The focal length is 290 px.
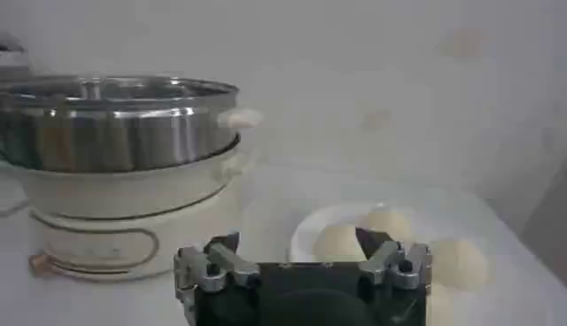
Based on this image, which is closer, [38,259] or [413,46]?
[38,259]

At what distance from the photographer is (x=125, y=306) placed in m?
0.332

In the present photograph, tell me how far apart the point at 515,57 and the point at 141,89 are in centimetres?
74.1

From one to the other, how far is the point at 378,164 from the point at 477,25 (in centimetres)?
35.9

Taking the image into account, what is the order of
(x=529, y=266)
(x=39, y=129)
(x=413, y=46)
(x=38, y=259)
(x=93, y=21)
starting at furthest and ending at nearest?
(x=93, y=21) > (x=413, y=46) > (x=529, y=266) > (x=38, y=259) > (x=39, y=129)

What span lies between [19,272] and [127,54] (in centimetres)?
57.2

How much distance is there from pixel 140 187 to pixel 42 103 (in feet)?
0.380

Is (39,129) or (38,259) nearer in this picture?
(39,129)

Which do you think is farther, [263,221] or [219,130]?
[263,221]

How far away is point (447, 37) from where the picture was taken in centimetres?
61.4

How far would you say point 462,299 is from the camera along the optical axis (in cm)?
34.2

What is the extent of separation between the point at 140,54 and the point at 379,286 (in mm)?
823

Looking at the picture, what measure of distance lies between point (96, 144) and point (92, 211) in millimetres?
75

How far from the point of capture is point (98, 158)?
0.919 ft

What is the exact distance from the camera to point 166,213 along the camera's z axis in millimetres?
335

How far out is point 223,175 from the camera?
37.9 cm

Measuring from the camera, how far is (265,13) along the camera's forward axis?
26.06 inches

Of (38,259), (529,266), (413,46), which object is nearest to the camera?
(38,259)

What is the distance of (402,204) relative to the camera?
1.935 ft

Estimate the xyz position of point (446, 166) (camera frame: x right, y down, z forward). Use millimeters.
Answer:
(394, -2, 702)

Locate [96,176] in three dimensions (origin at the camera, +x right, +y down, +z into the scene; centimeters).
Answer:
(-18.8, 1.0, 28.3)

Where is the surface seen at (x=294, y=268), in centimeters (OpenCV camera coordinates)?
(0.4, 4.5, 12.8)

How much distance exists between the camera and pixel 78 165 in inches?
10.98
